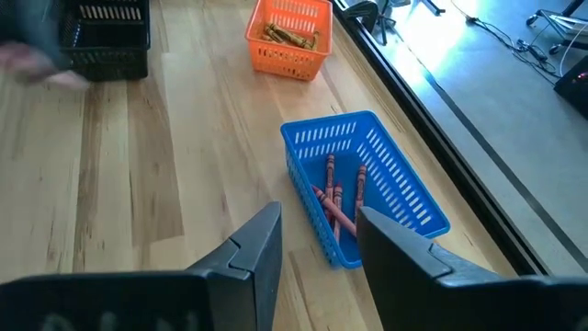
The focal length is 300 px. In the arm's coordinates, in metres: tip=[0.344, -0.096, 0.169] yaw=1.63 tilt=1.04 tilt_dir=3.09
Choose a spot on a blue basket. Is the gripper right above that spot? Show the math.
Blue basket: pixel (350, 134)
Spot straight below the gripper: (275, 320)
Error right in the picture ≈ 0.073 m
Error up in the picture ≈ 0.192 m
Picture right, in the arm's axes = (cos(yaw), sin(yaw)) = (cos(1.63), sin(1.63)) = (-0.059, 0.998)
Picture up, in the arm's axes = (-sin(yaw), cos(yaw)) = (-0.998, -0.059)
Move = error right × picture right + error up × picture up = 0.073 × (-0.059, 0.998) + 0.192 × (-0.998, -0.059) = (-0.196, 0.062) m
Goal = tip + move = (0.344, -0.096) + (-0.196, 0.062) = (0.148, -0.034) m
Distance to move = √((-0.196)² + 0.062²) = 0.206 m
Lined up (within 0.02 m)? 0.206 ≥ 0.02, so no
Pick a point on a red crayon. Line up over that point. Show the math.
Red crayon: pixel (332, 206)
Spot straight below the gripper: (275, 320)
Error right in the picture ≈ 0.051 m
Error up in the picture ≈ 0.106 m
Picture right, in the arm's axes = (cos(yaw), sin(yaw)) = (cos(1.63), sin(1.63)) = (-0.059, 0.998)
Picture up, in the arm's axes = (-sin(yaw), cos(yaw)) = (-0.998, -0.059)
Move = error right × picture right + error up × picture up = 0.051 × (-0.059, 0.998) + 0.106 × (-0.998, -0.059) = (-0.109, 0.045) m
Goal = tip + move = (0.344, -0.096) + (-0.109, 0.045) = (0.235, -0.051) m
Distance to move = √((-0.109)² + 0.045²) = 0.118 m
Lined up before moving (within 0.02 m)? 0.118 ≥ 0.02, so no
